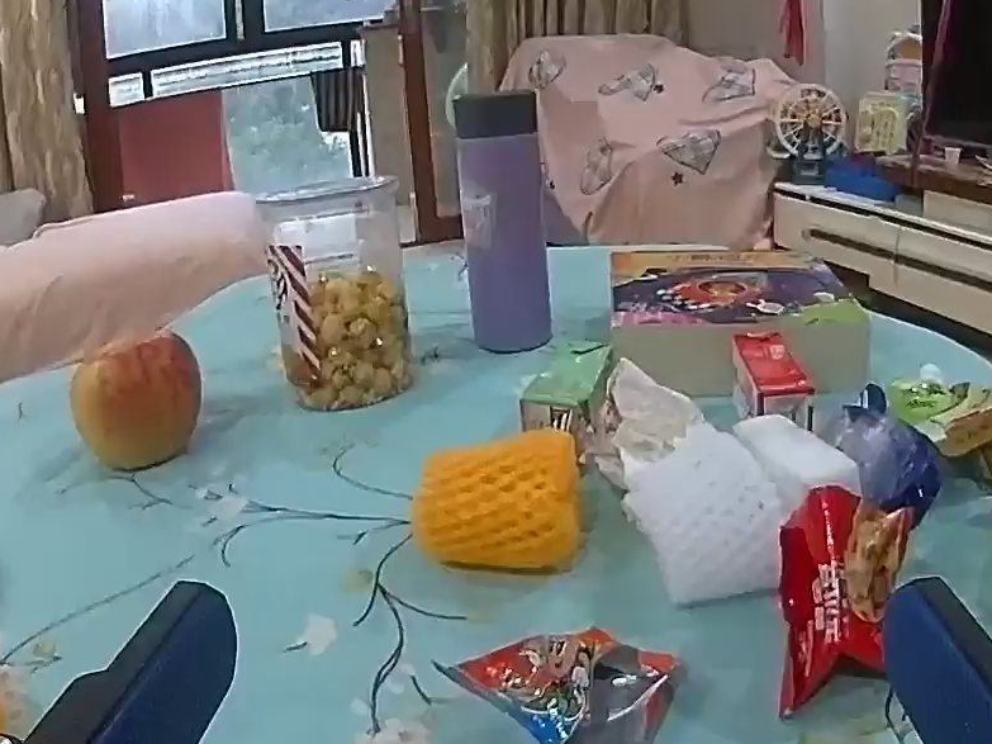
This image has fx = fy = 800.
**To push the apple off the nearer of the photo's left and right edges, which side of it do I poke, right or left?**
right

**Is the claim 'the snack jar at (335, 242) is not on the left side of the photo' correct?**
no

**Reading this photo left to right like a line of text, which comes first, the snack jar or the apple?**
the apple

**A caption banner slides in from one edge of the photo. From which edge, top or bottom, must it come to cover the apple before the snack jar?**
bottom

**Sorting the apple and the purple tumbler by pixel row counted from the top, smallest first, which ends up first in the list: the apple or the purple tumbler?**
the purple tumbler

**If the picture were flipped upside down, would the purple tumbler be below the snack jar?**
yes

